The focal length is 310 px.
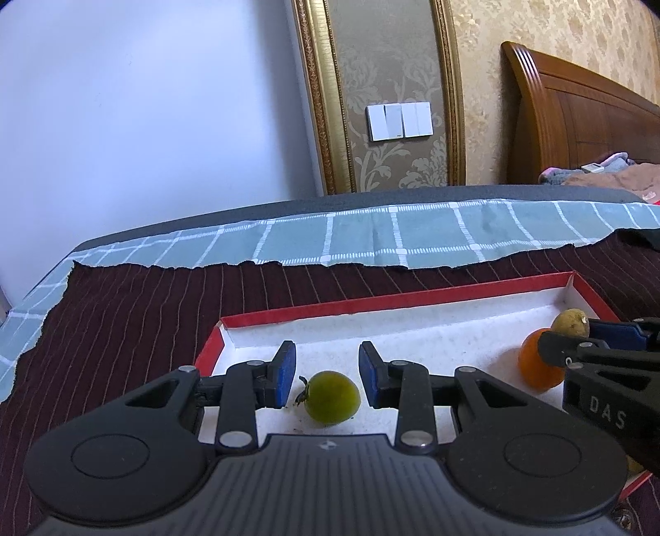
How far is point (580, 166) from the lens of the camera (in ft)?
2.551

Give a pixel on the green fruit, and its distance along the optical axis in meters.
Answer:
(332, 396), 0.171 meters

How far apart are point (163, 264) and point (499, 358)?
0.441 m

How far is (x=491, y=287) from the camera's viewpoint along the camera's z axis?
0.224 m

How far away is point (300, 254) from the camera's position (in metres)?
0.380

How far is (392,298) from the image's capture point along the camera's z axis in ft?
0.756

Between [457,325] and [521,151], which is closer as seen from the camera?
[457,325]

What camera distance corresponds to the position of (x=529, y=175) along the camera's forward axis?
30.81 inches

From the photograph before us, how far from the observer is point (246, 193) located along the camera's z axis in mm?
796

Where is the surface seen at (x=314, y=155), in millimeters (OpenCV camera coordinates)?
(-32, -293, 720)

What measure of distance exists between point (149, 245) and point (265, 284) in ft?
1.016

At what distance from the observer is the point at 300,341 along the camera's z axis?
24.3 cm

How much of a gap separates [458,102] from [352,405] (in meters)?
0.810

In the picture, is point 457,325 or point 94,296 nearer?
point 457,325

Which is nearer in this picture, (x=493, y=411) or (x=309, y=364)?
(x=493, y=411)

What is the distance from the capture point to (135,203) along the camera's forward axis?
730mm

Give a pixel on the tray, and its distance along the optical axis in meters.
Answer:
(392, 299), 0.231 meters

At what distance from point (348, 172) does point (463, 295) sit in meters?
0.556

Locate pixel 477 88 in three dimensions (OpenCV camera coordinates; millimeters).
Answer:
(446, -555, 719)
